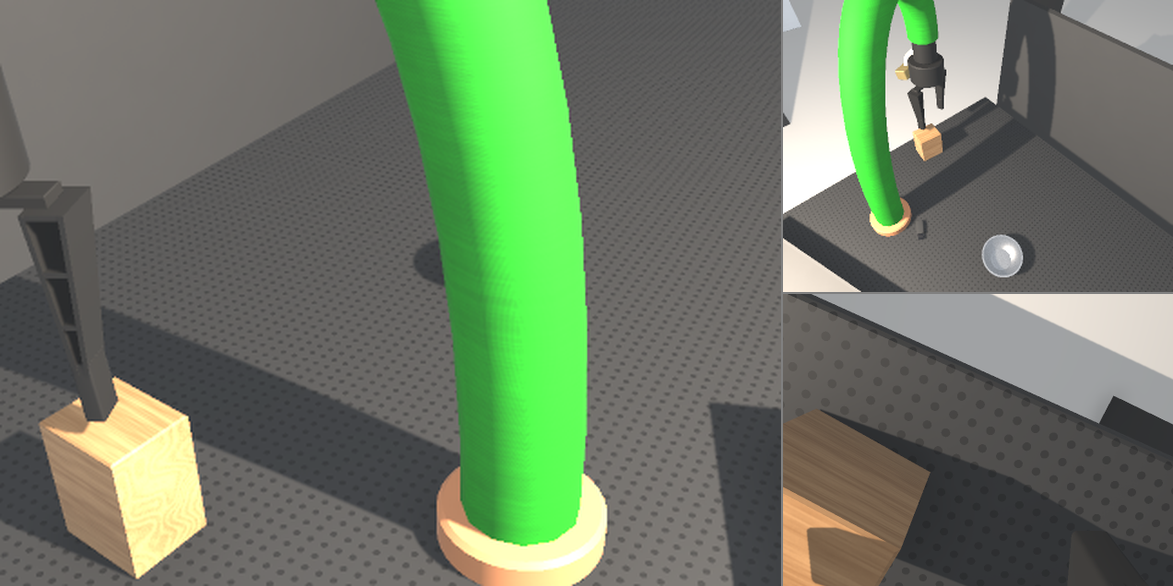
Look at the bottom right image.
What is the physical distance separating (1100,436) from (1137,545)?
0.058 metres

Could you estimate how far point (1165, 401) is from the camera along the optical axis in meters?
1.029

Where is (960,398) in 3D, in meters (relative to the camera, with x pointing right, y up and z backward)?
(-0.008, 0.018, -0.197)

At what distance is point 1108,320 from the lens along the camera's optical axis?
98.9cm

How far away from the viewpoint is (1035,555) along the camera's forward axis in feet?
0.704

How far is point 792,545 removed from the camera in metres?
0.130

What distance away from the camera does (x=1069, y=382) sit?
1022mm

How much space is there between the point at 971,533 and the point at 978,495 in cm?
2.0

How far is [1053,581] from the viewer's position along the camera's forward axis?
0.714ft

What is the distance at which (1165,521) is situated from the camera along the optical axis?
0.210 meters

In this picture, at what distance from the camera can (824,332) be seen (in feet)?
0.628

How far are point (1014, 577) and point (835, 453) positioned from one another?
0.108 m

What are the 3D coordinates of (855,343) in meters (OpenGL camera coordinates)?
(-0.053, 0.042, -0.192)

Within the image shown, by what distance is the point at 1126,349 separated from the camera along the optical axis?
3.292ft

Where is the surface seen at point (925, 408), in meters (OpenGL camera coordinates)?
(-0.023, 0.014, -0.198)
